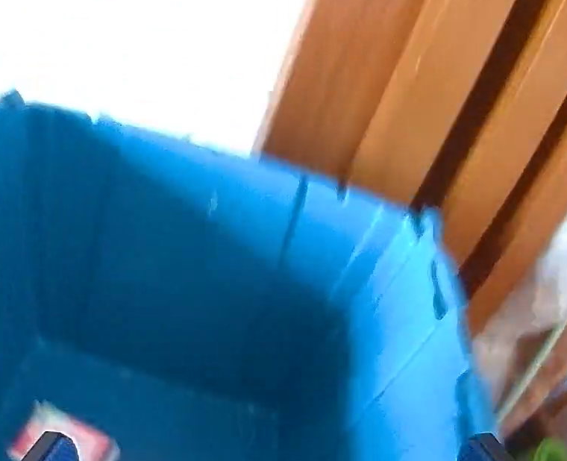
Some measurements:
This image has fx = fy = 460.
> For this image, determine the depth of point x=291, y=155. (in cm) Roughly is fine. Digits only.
58
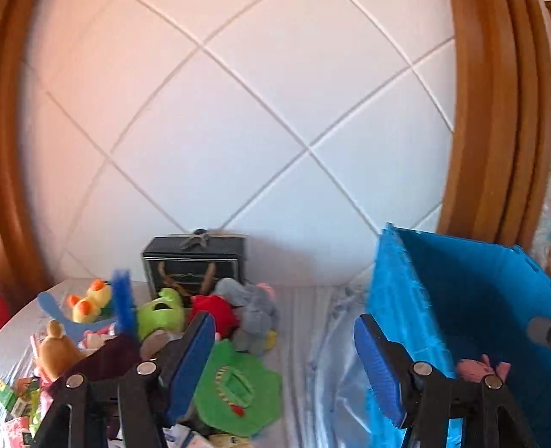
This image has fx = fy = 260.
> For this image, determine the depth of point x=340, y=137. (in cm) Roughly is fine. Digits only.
68
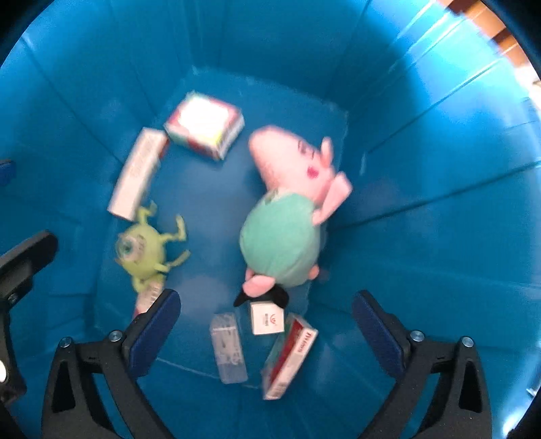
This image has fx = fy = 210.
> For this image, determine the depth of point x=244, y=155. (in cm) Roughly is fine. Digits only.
28
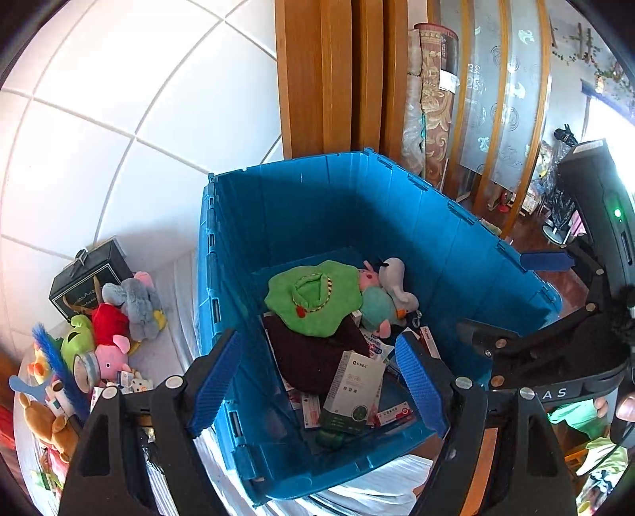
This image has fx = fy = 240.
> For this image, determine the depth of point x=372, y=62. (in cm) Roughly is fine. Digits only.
52
